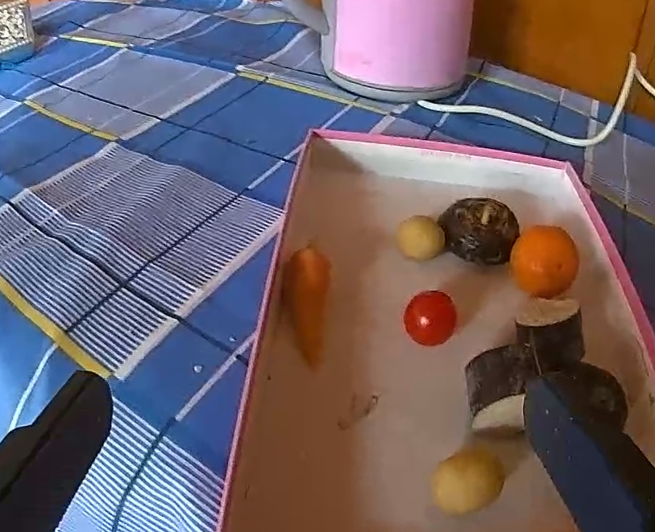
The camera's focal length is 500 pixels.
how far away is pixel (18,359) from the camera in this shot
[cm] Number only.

21.6

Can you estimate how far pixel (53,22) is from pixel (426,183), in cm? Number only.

67.4

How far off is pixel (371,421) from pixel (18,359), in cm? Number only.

17.8

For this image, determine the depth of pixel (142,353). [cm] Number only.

22.1

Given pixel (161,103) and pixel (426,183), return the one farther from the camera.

pixel (161,103)

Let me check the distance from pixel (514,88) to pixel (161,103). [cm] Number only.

35.9

